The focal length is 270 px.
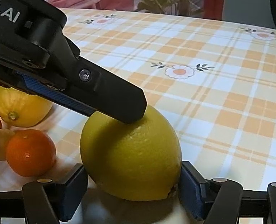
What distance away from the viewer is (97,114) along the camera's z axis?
13.3 centimetres

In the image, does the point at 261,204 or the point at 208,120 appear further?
the point at 208,120

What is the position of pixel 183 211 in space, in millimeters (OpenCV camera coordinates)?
(27, 60, 151)

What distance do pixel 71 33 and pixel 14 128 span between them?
236 mm

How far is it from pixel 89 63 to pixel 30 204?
6.0cm

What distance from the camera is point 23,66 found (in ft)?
0.29

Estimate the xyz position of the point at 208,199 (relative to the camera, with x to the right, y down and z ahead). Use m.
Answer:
(0.028, 0.036, 0.102)

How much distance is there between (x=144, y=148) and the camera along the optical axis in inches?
4.77

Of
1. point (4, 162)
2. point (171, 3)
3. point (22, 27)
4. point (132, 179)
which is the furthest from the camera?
point (171, 3)

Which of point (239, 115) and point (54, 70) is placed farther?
point (239, 115)

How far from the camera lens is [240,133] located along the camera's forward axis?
197 mm

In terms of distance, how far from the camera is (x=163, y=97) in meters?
0.25

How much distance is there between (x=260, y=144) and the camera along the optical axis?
0.18 meters

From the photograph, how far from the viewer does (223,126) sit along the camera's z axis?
205 millimetres

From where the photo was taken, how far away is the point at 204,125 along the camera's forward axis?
21.0 centimetres

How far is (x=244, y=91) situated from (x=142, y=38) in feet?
0.59

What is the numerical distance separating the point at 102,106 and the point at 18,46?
0.05m

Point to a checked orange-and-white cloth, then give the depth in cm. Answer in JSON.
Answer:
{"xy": [270, 112], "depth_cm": 21.2}
